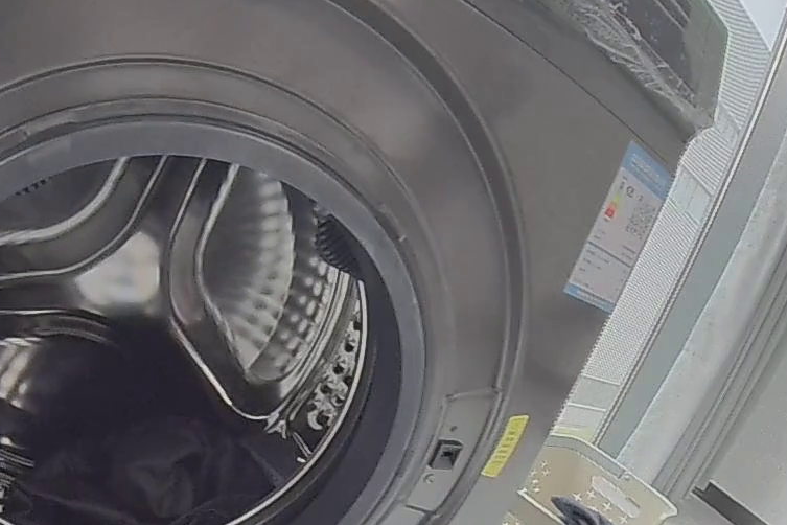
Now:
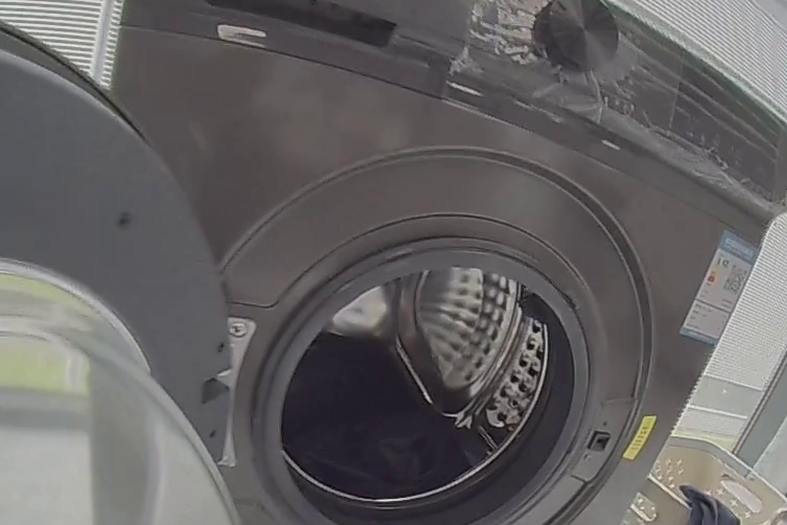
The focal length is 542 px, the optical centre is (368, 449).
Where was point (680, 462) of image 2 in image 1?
[547, 466]
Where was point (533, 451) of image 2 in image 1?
[351, 468]
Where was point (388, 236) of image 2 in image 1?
[47, 96]
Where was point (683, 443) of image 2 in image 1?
[552, 444]
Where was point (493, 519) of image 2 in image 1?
out of view
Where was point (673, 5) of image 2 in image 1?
out of view
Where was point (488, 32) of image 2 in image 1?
out of view
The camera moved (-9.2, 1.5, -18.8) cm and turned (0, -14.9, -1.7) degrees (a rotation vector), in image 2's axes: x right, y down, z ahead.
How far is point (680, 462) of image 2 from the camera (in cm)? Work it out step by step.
Same point in image 1: (547, 466)
Lens distortion: too large to triangulate
Depth by eye ≈ 105.8 cm
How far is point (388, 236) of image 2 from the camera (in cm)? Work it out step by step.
Same point in image 1: (47, 96)
Lens distortion: too large to triangulate
Depth by eye ≈ 38.2 cm
